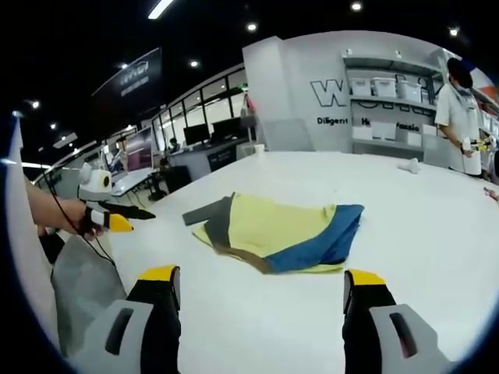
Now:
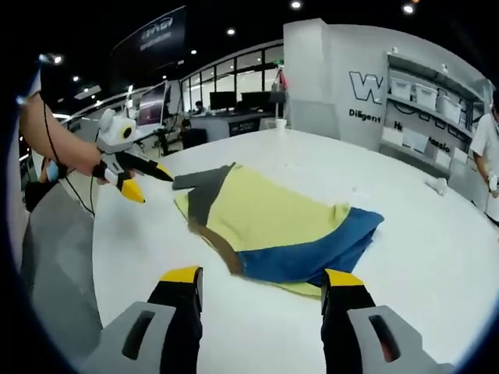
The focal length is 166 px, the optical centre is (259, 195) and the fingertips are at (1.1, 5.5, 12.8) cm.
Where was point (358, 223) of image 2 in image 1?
[345, 215]
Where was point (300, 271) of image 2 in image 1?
[313, 258]
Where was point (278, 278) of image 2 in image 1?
[299, 266]
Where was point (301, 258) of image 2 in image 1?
[311, 249]
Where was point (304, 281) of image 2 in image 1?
[317, 263]
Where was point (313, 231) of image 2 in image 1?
[312, 229]
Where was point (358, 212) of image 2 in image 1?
[342, 207]
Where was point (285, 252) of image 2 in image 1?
[298, 248]
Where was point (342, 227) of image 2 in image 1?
[334, 221]
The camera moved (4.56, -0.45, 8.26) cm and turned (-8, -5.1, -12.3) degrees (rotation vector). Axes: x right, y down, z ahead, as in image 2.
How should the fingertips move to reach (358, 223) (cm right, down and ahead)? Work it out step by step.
Same point in image 1: (345, 215)
Lens distortion: too large to triangulate
Estimated depth ≈ 23.8 cm
Right of the camera ≈ 16.5 cm
Down from the camera ≈ 4.7 cm
From the fingertips = (right, down, depth) - fingertips = (16.5, 4.7, 23.8) - (1.1, 5.5, 12.8) = (15.4, -0.8, 11.0) cm
If I closed now, would that point be between the fingertips? no
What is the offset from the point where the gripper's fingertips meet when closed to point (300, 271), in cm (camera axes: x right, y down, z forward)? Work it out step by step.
Same point in image 1: (313, 258)
Lens distortion: small
Corrected for the turn = (313, 258) rotated by (8, 5.1, 12.3) degrees = (315, 245)
Shift in y = 245 - 271 = -26 px
Pixels from centre = 245 - 195 = 50 px
Depth = (focal length * move down - pixels from centre * move ahead) / shift = (166 * (-0.45) - 50 * 8.26) / (-26) = (-74.7 - 413) / (-26) = -487.7 / (-26) = 18.8 cm
Right of the camera ≈ 5.2 cm
Down from the camera ≈ 9.6 cm
From the fingertips = (right, down, depth) - fingertips = (5.2, 9.6, 18.8) - (1.1, 5.5, 12.8) = (4.1, 4.1, 6.0) cm
If I closed now, would that point be between the fingertips? no
